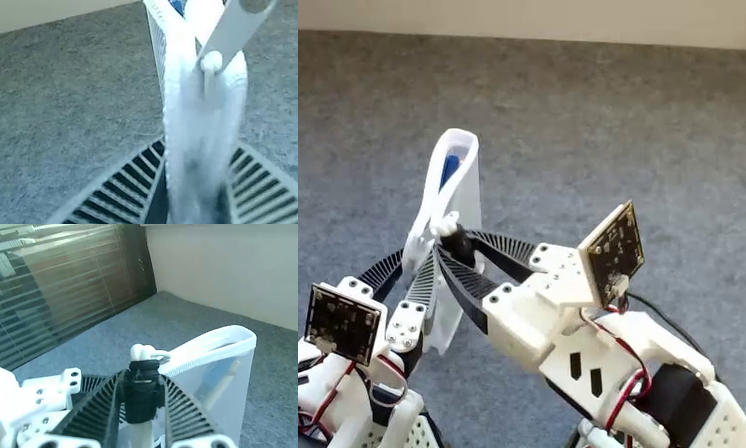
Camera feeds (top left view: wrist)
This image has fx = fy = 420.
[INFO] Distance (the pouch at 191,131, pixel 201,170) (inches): 0.4
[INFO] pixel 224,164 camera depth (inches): 4.2
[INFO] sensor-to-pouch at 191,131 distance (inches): 4.2
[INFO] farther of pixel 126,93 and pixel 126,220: pixel 126,93
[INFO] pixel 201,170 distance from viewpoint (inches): 4.2
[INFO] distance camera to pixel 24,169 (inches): 18.2
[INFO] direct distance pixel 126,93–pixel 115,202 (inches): 16.4
